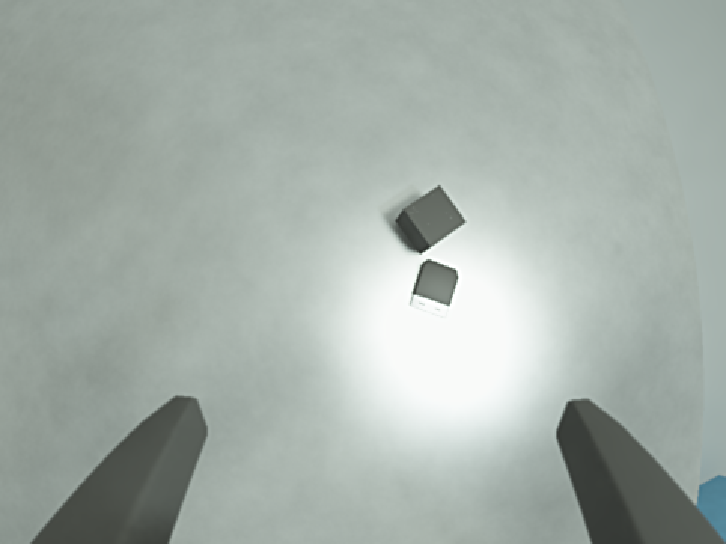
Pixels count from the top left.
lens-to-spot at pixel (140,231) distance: 14 inches
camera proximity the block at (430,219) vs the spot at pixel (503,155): the block at (430,219)
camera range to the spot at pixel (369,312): 14 inches
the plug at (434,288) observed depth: 14 inches
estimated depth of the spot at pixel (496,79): 16 inches
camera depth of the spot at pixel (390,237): 14 inches
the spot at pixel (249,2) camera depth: 15 inches
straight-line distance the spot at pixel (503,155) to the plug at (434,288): 6 inches
